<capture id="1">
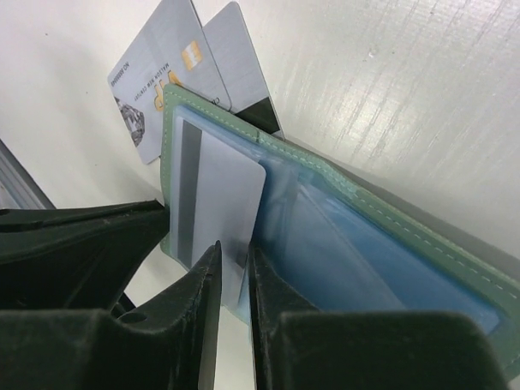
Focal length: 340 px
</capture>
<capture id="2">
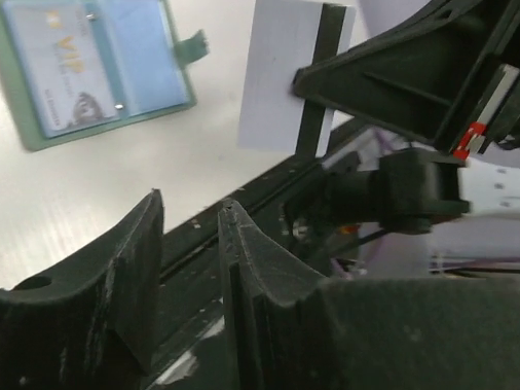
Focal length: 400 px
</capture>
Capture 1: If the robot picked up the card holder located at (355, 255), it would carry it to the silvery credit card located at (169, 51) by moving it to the left in the frame.
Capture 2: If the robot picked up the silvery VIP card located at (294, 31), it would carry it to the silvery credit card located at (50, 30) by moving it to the left in the frame.
